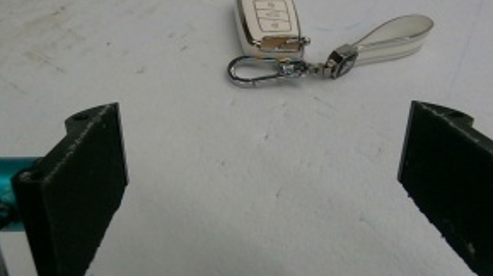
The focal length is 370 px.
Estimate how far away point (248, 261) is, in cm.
14.4
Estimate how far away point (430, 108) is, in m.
0.10
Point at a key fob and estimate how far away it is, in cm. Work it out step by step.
Location: (266, 21)
Edges: (236, 23), (297, 23)
Apparent span = 297 - 236 = 61 px
Real span ≈ 3.8 cm
Depth = focal length · real span / apparent span = 370 · 3.8 / 61 = 23.0 cm
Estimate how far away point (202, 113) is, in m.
0.19
